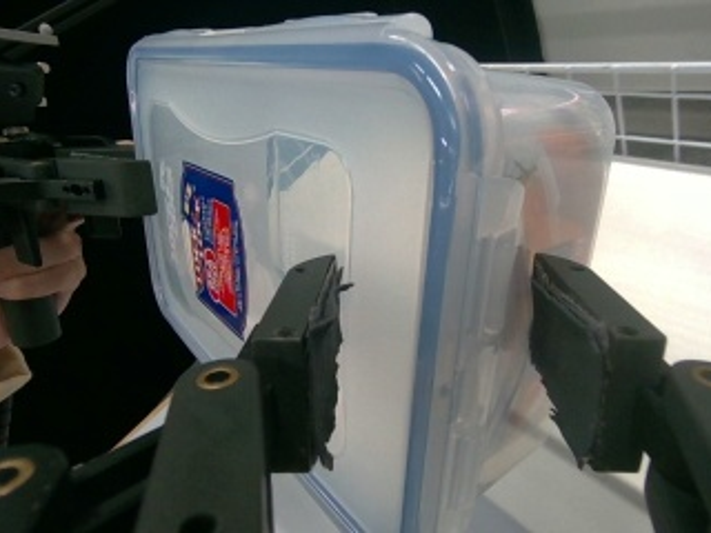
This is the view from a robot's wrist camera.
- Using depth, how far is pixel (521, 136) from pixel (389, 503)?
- 3.2 inches
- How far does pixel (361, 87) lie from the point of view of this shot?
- 3.5 inches
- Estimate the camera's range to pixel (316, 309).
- 3.1 inches
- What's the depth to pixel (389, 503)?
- 4.1 inches
